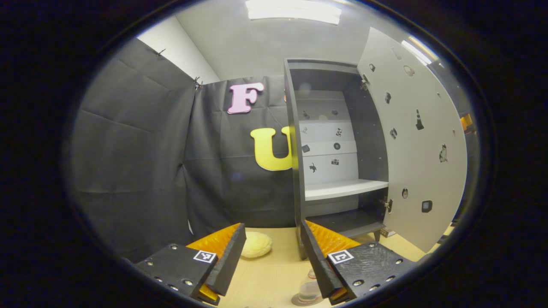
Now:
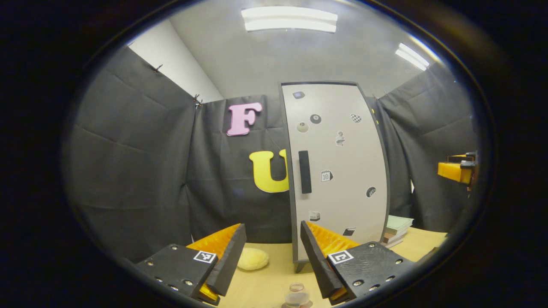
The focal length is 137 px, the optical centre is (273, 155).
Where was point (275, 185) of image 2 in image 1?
[277, 163]
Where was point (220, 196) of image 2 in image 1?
[219, 175]
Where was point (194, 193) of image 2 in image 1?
[192, 173]
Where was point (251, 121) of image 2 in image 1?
[252, 100]
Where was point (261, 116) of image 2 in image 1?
[263, 95]
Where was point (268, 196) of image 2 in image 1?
[270, 175]
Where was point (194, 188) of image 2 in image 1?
[192, 167]
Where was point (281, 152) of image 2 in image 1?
[283, 129]
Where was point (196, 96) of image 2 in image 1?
[196, 79]
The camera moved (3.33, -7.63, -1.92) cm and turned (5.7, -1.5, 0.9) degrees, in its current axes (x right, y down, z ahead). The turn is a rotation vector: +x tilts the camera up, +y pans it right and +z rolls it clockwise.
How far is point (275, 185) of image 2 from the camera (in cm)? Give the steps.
Same point in image 1: (277, 163)
Lens distortion: small
Corrected for the turn = (277, 163) rotated by (-5.7, 1.5, -0.9) degrees = (281, 177)
Shift in y = 177 − 185 = -8 px, too small to triangulate
Depth by eye ≈ 83.1 cm
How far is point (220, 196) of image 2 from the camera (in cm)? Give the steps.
Same point in image 1: (219, 175)
Lens distortion: too large to triangulate
Depth by eye ≈ 84.3 cm
